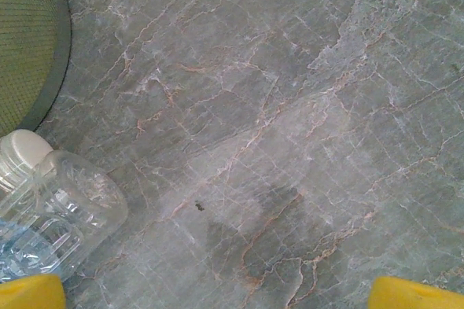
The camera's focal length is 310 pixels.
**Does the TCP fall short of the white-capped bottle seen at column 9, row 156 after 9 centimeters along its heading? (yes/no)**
yes

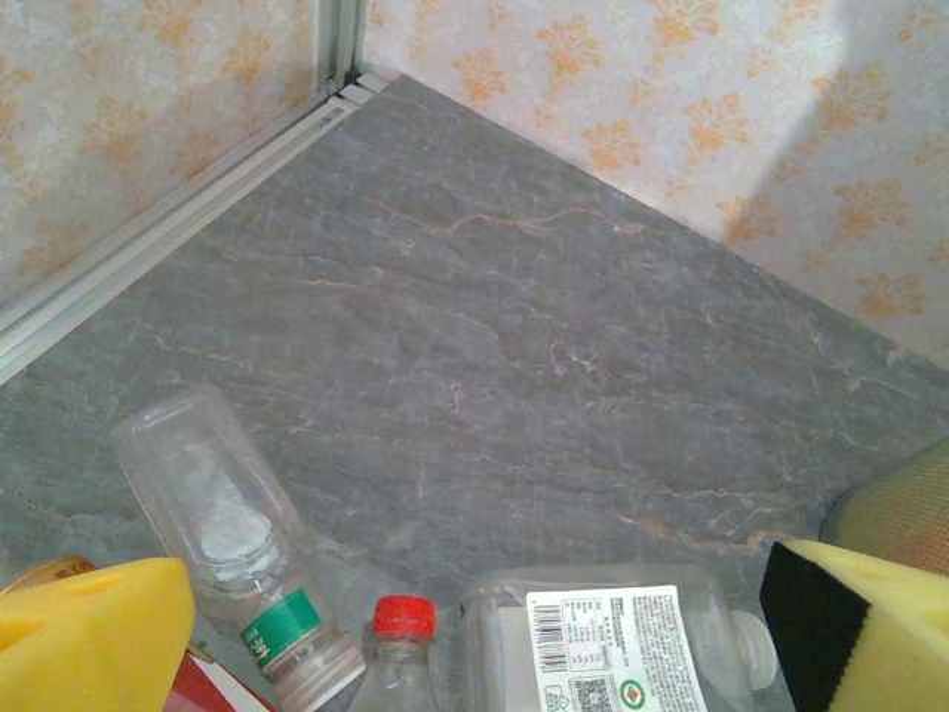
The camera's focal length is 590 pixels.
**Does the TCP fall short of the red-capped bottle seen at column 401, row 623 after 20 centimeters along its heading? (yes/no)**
no

